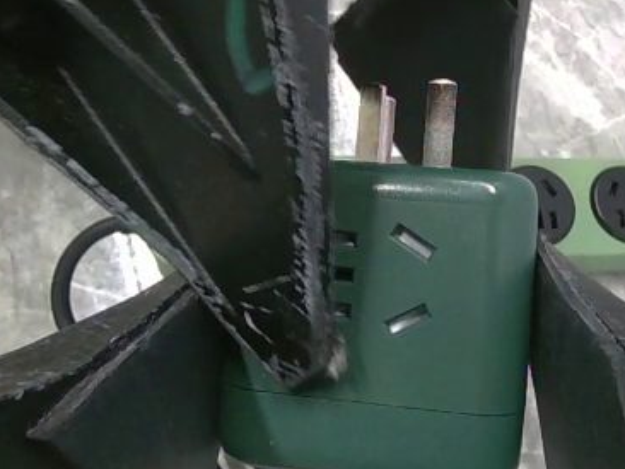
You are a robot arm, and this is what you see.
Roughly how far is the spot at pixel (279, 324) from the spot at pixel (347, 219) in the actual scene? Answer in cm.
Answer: Straight line: 2.3 cm.
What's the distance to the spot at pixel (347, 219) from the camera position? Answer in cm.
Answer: Depth: 12.0 cm.
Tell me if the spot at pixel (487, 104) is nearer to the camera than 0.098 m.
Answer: no
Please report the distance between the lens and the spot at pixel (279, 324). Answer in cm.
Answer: The camera is 11.0 cm from the spot at pixel (279, 324).
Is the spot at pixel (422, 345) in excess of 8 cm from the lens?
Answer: yes
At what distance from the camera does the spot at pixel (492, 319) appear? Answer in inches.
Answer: I'd estimate 4.5 in.
